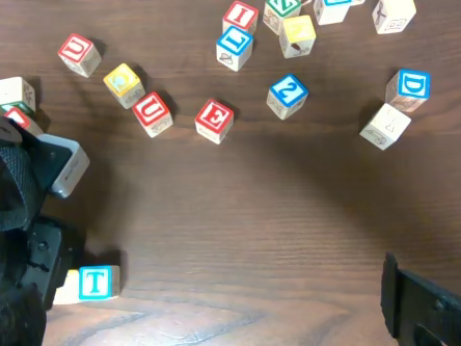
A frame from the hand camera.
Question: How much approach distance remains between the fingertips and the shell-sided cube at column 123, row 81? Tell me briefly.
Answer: Looks like 299mm.

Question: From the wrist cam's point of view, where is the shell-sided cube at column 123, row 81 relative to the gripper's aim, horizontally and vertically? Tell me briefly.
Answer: 91mm left and 23mm up should do it.

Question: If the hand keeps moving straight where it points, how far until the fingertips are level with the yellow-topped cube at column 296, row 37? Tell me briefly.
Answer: 325mm forward.

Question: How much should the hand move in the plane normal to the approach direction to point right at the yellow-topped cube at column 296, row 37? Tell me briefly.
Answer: Go 95mm right and 66mm up.

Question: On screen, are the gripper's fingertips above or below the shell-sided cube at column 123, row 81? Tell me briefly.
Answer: In the photo, the gripper's fingertips are below the shell-sided cube at column 123, row 81.

